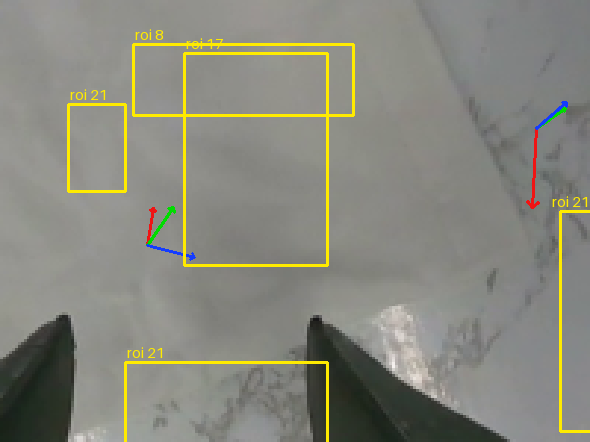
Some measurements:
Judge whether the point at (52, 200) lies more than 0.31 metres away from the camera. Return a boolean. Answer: false
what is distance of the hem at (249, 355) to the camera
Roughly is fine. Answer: 0.22 metres
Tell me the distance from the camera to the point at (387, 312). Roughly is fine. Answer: 0.22 metres
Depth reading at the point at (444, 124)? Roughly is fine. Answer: 0.22 metres
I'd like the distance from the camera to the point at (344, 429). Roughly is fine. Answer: 0.12 metres
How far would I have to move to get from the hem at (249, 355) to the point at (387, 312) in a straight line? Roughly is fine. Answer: 0.04 metres
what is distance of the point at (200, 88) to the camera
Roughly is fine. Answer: 0.21 metres
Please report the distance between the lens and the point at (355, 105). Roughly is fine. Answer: 0.22 metres
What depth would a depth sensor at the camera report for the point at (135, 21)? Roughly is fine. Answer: 0.21 metres
